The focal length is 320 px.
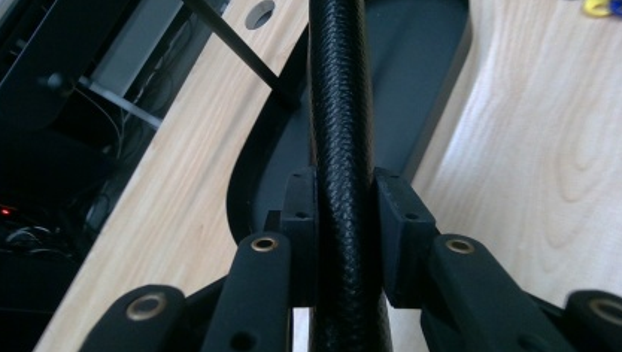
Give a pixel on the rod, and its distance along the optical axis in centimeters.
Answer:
(339,87), 10.8 centimeters

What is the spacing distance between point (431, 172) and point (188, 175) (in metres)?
0.28

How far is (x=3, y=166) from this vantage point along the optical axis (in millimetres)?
1295

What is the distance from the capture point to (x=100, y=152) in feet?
4.43

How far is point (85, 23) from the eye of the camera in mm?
176

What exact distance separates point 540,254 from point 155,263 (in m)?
0.35

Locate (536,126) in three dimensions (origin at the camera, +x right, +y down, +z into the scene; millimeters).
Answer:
(152, -34, 216)

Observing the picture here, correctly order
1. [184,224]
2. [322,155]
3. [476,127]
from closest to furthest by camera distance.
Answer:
[322,155] → [476,127] → [184,224]

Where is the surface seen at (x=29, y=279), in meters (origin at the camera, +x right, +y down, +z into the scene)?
(-1.027, 0.378, 1.173)

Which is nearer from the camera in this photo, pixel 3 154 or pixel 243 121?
pixel 243 121

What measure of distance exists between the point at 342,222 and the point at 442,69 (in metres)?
0.22

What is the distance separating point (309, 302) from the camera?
0.08 m

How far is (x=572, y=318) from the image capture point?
0.06 metres

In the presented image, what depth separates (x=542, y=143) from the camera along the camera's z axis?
210mm

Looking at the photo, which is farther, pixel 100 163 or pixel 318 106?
pixel 100 163

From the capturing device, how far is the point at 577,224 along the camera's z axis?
0.19 metres

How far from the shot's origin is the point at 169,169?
1.337 feet

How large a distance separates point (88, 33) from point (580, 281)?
0.30 metres
